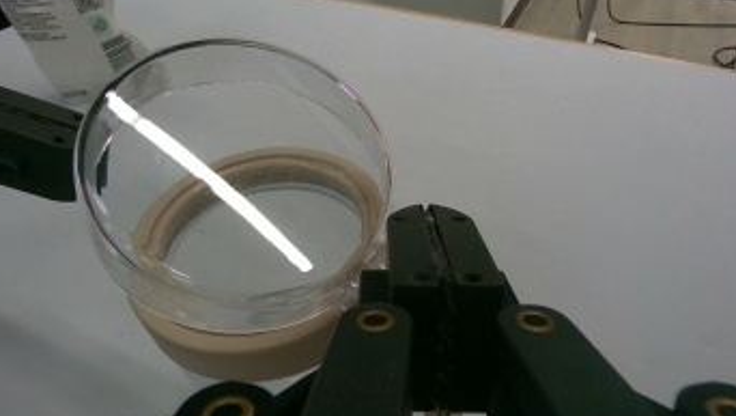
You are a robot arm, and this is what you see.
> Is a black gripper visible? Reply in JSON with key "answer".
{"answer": "yes"}
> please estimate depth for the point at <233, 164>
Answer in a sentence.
I'd say 16.1 centimetres.
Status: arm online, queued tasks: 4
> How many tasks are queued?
There are 4 tasks queued.
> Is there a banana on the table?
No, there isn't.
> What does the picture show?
A clear round container and a beige ring sit on a pale table, with black robot grippers close by.
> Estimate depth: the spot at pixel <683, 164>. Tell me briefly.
28.7 centimetres.
